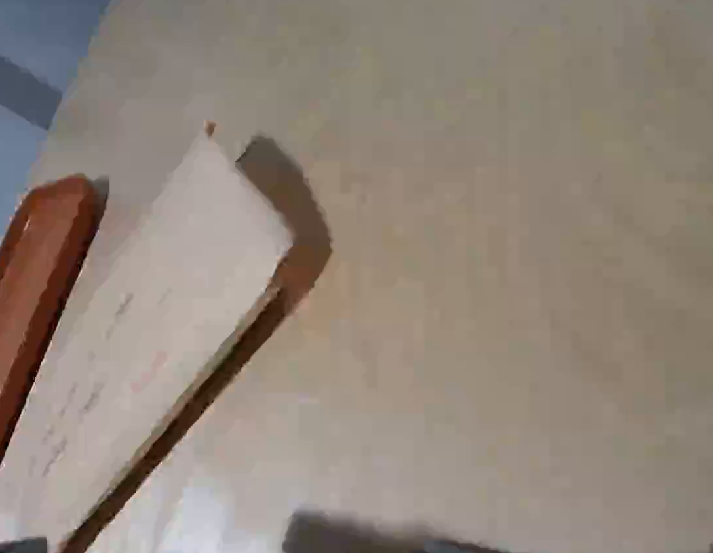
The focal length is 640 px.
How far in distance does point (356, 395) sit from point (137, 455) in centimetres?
8.8

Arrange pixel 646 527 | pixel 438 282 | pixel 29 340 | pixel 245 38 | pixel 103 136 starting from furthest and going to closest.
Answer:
pixel 103 136 → pixel 29 340 → pixel 245 38 → pixel 438 282 → pixel 646 527

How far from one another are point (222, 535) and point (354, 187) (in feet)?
0.354

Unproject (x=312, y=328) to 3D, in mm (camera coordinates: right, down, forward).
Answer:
(-11, 14, 180)

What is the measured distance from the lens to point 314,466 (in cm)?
15.5

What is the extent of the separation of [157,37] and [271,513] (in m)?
0.365

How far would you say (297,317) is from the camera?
186 millimetres

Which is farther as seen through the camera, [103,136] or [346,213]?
[103,136]

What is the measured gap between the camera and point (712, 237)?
11.6 centimetres

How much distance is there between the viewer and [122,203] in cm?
33.8

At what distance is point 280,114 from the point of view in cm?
24.8

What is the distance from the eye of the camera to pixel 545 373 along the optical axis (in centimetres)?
12.5

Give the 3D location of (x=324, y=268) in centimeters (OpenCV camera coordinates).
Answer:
(-0.8, -0.3, 18.8)

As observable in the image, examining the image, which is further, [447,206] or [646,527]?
[447,206]

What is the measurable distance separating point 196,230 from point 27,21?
1658 millimetres

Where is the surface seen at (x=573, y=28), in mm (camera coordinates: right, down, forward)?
(52, -59, 161)

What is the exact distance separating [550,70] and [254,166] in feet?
0.391

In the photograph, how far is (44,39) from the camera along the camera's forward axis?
156.7cm

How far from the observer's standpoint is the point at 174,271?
210 millimetres

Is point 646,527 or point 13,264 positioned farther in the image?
point 13,264

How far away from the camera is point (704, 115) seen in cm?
12.7

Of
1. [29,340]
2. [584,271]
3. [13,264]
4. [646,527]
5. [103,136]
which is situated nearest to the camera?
[646,527]

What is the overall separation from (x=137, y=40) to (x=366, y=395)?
0.398 metres
